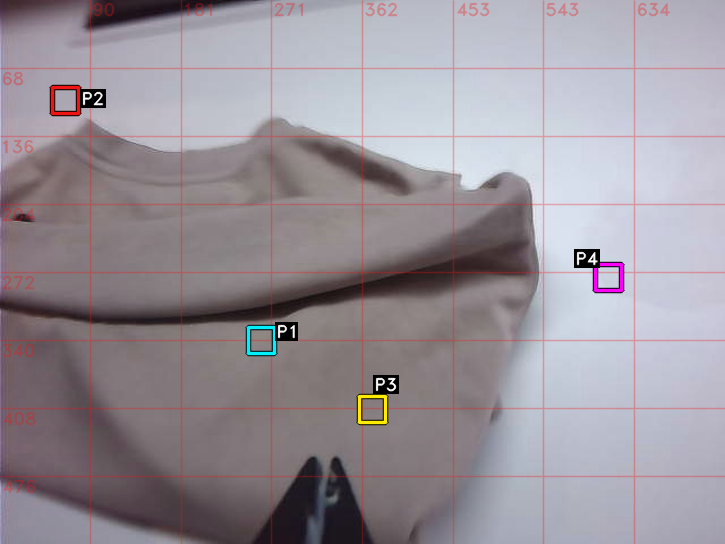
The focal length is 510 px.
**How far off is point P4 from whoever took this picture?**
About 24.6 centimeters.

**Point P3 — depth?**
About 24.8 centimeters.

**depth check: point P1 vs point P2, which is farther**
Point P2.

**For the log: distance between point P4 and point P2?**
About 43.6 centimeters.

